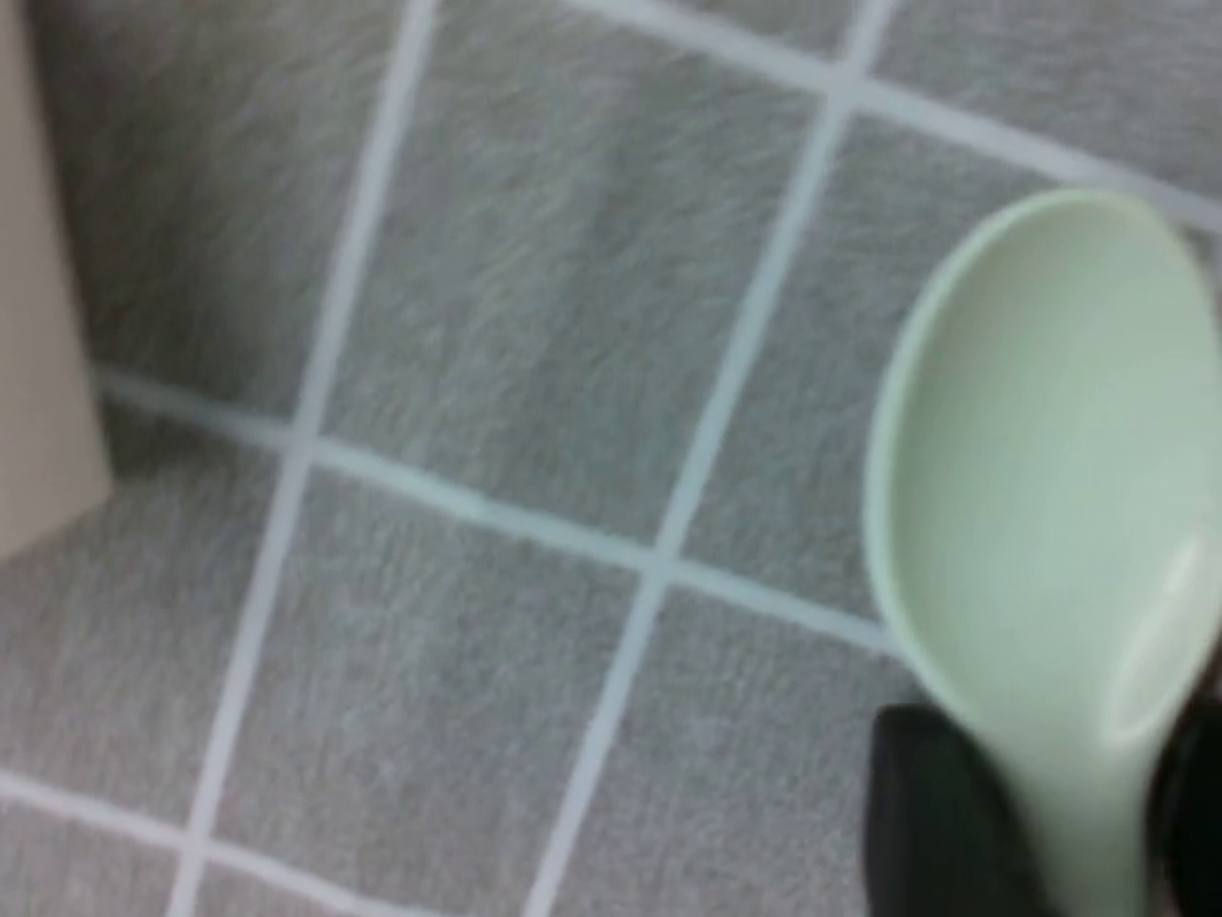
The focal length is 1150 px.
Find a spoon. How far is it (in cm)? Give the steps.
Position in the image: (1058, 516)
Edges: (1042, 193), (1042, 868)
Size in pixels = 868 - 193 = 675 px
Real size ≈ 6.0 cm
Distance from the camera = focal length · real size / size in pixels = 1150 · 6.0 / 675 = 10.2 cm
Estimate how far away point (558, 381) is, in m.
0.11
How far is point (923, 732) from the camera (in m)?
0.11
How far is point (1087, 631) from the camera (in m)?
0.11
